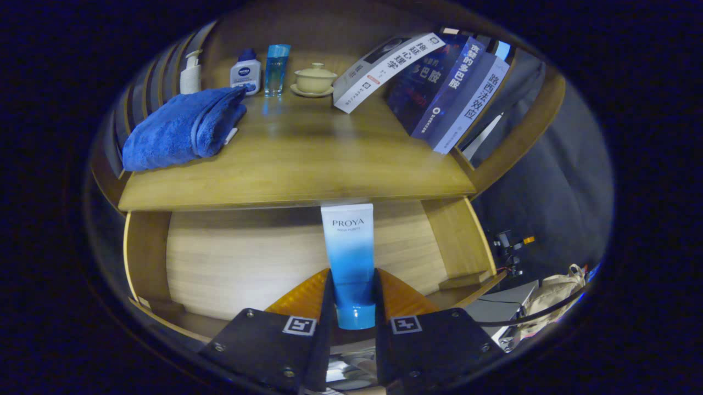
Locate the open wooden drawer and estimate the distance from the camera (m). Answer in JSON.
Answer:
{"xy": [236, 258], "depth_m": 0.192}

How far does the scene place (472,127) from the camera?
23.0 centimetres

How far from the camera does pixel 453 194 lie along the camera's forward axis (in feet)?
0.723

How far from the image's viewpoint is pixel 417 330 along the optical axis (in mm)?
54

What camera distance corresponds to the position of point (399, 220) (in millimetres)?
290

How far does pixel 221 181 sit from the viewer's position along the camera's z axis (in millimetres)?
140

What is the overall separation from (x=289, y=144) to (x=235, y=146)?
0.069 meters

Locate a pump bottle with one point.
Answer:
(191, 74)

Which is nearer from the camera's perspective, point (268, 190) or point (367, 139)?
point (268, 190)

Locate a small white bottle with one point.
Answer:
[245,71]

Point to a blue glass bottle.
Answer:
(275, 68)

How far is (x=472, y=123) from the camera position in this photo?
0.711ft

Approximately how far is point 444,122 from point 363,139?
0.445 ft

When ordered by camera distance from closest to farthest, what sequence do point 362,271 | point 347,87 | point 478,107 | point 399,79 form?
point 362,271
point 478,107
point 347,87
point 399,79

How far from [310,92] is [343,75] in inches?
4.62

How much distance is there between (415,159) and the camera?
0.236 metres

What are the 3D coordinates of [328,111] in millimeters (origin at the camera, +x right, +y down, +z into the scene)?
(-45, -183, 264)

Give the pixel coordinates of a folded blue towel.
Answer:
(181, 129)

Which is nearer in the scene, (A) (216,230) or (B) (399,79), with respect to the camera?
(A) (216,230)

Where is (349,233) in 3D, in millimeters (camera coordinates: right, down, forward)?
(-4, 25, 134)

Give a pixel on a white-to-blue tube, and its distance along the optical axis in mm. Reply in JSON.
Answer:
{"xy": [349, 258], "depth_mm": 133}

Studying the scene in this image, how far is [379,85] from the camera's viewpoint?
0.211 meters

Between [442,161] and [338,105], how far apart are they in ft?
0.645
